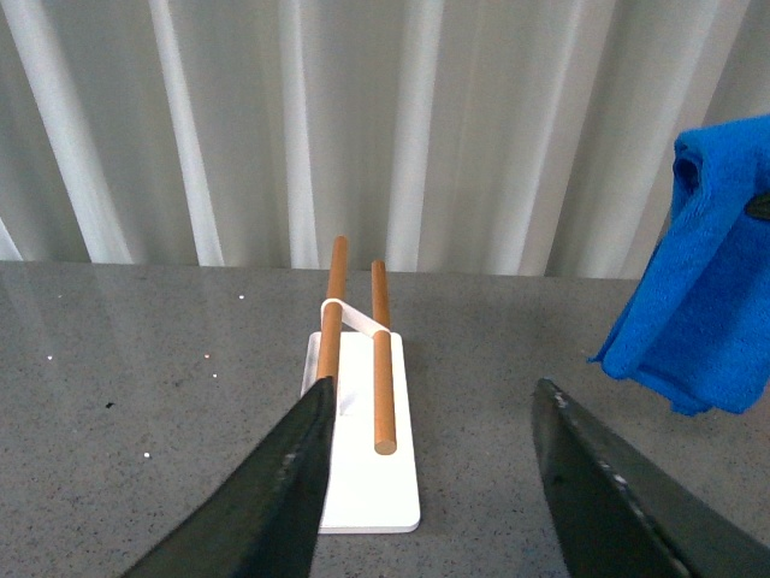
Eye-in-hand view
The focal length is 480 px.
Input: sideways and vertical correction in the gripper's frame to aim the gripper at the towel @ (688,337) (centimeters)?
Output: right by 22 cm / down by 13 cm
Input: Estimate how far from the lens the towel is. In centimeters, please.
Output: 36 cm
